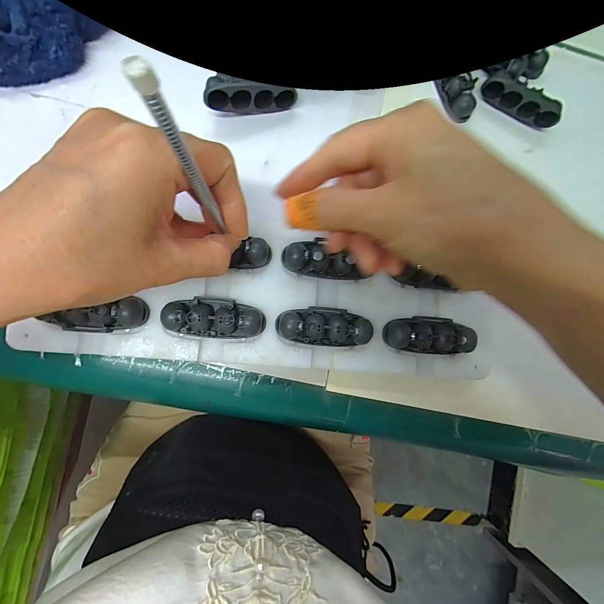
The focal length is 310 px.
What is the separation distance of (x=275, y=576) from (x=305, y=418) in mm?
95

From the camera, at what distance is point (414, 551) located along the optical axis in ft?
3.595

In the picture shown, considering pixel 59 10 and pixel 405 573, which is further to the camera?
pixel 405 573

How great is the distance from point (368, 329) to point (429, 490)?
1.170 metres

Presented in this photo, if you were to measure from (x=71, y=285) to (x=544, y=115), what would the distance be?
0.332 meters

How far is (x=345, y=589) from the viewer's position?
0.610 ft

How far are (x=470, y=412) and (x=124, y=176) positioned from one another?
0.877 ft

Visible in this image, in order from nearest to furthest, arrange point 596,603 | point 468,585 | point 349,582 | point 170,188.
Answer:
point 170,188
point 349,582
point 596,603
point 468,585

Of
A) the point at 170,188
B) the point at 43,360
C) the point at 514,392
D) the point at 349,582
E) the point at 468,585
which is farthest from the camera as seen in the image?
the point at 468,585

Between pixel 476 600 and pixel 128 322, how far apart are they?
1.538 metres

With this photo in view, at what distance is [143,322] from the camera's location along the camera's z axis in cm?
19.5

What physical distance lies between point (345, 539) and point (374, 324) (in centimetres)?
21.0

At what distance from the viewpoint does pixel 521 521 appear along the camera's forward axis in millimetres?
977

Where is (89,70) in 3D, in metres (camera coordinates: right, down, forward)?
(-0.153, -0.166, 0.223)

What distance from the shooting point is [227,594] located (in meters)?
0.187

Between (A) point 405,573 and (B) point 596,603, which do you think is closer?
(B) point 596,603

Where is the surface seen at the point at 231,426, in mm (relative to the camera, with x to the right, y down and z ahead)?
(-70, 124, 311)

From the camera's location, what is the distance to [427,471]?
3.616 ft

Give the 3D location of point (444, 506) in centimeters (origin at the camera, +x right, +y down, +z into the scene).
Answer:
(50.0, 72.0, 109.6)

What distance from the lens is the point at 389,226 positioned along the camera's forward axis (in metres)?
0.131

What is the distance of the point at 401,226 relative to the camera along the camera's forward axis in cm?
12.7

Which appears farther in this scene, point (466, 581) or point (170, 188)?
point (466, 581)

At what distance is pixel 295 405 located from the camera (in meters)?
0.228
